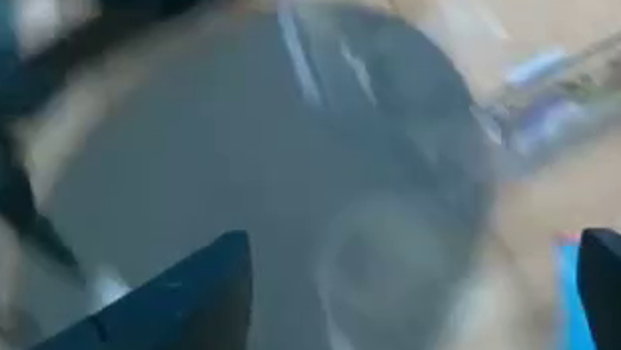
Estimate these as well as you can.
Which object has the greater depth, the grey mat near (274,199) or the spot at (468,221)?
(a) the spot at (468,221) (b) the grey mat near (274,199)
(b) the grey mat near (274,199)
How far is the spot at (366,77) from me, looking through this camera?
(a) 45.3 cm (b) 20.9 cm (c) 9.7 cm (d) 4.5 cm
(a) 45.3 cm
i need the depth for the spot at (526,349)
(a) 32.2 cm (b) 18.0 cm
(a) 32.2 cm
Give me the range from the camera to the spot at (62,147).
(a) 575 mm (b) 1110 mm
(a) 575 mm
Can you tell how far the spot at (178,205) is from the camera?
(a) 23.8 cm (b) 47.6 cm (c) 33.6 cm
(b) 47.6 cm
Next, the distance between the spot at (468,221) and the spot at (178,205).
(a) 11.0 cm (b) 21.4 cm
(b) 21.4 cm
